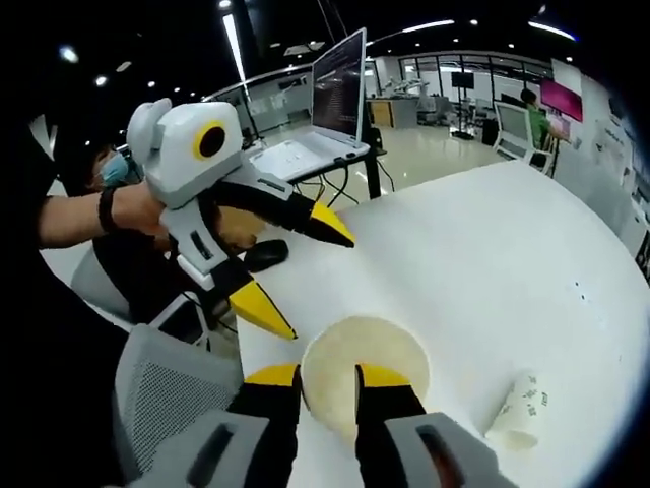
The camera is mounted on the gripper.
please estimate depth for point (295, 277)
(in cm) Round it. 38cm
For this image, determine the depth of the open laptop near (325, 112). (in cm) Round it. 44cm
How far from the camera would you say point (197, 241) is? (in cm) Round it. 13cm
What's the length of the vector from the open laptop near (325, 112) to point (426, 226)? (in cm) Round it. 37cm
